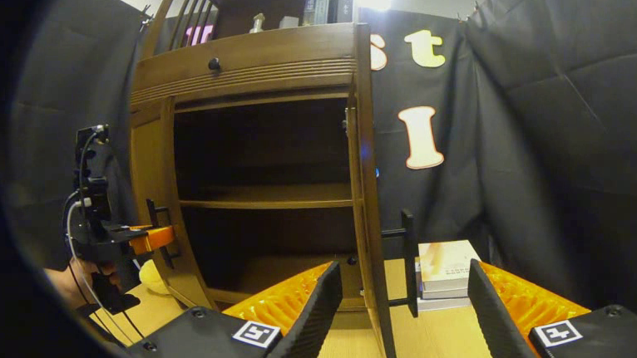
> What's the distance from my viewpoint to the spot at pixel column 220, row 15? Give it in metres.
About 0.82 metres from the camera.
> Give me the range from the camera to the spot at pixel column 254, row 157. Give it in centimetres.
I'd say 84 centimetres.
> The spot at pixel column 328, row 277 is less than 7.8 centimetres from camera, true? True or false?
False.
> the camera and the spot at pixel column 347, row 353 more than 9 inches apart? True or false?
True.
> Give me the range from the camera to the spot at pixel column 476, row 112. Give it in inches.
It's roughly 43 inches from the lens.
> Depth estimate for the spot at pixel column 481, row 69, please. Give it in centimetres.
That's 101 centimetres.
